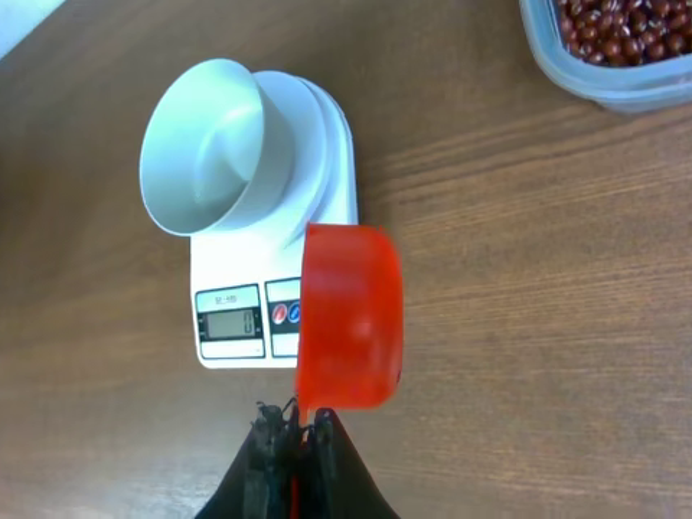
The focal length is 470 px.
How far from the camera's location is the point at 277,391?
350 millimetres

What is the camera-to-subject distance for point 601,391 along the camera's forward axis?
0.822 ft

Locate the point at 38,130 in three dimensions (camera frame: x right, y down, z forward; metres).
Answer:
(-0.425, -0.178, 0.607)

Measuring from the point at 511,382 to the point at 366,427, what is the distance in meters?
0.10

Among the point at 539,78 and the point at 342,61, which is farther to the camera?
the point at 342,61

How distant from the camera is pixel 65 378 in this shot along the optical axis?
49.6 cm

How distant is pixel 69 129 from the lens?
56.1 cm

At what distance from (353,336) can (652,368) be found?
20.8 centimetres

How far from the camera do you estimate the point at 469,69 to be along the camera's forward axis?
30.9 cm

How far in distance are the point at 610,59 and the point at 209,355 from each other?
0.32 meters

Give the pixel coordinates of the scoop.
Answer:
[349,317]

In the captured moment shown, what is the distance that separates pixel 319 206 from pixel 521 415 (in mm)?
176

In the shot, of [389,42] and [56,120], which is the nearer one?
[389,42]

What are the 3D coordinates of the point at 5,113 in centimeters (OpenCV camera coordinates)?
(-52.4, -22.5, 67.1)

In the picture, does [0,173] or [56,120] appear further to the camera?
[0,173]

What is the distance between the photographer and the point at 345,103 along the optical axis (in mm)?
354

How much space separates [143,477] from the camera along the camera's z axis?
16.23 inches

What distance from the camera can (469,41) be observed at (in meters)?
0.31
